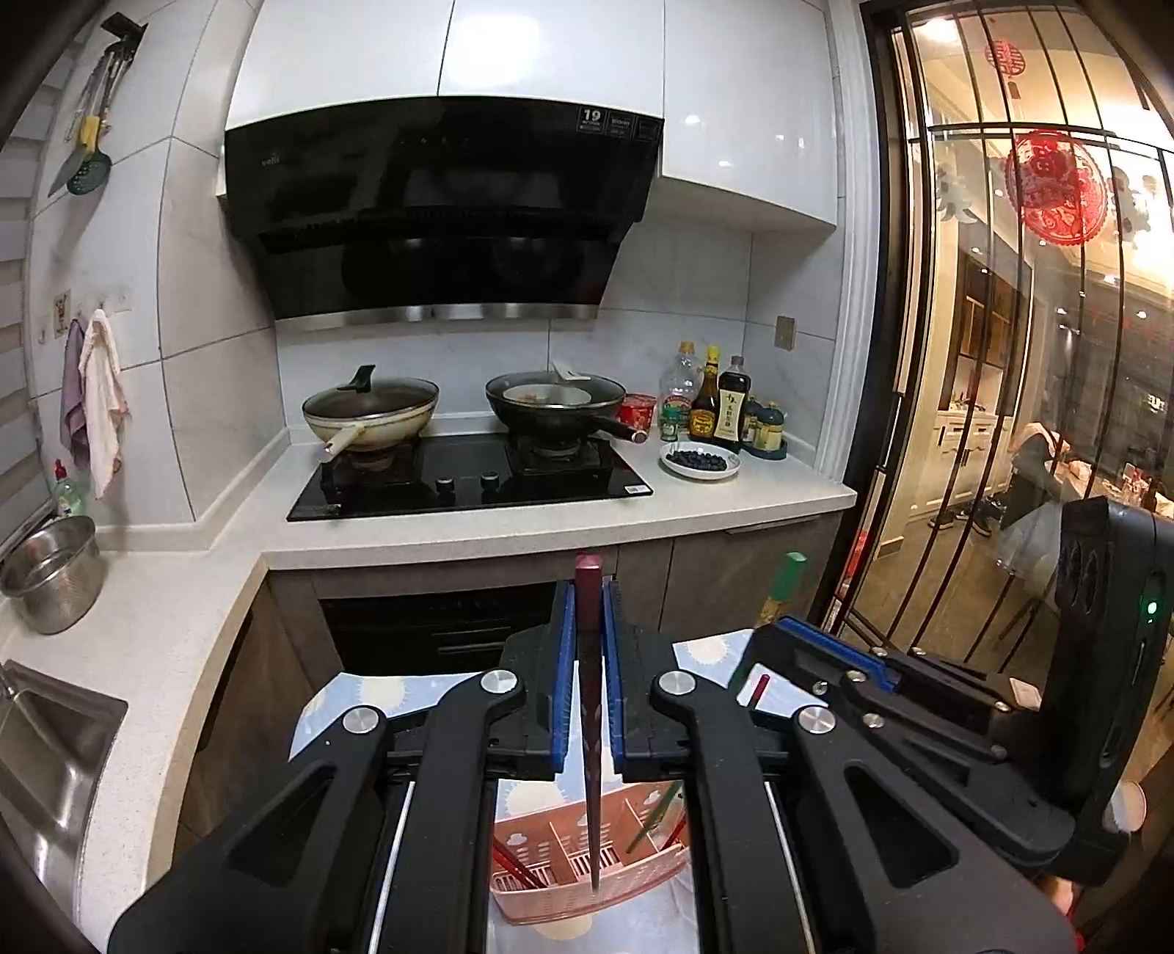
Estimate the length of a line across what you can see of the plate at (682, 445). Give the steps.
Real span: about 19.4 cm
Opposite edges: (660, 454), (739, 468)
Span in pixels = sqrt((739 - 660)^2 + (468 - 454)^2) = 80 px
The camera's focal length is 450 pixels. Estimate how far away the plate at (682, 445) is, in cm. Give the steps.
Distance from the camera = focal length * real span / span in pixels = 450 * 19.4 / 80 = 109.1 cm
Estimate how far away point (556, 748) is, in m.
0.065
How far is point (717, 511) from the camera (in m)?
0.888
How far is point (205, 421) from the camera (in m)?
0.636
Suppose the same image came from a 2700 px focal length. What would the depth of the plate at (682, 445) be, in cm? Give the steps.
Distance from the camera = focal length * real span / span in pixels = 2700 * 19.4 / 80 = 654.7 cm
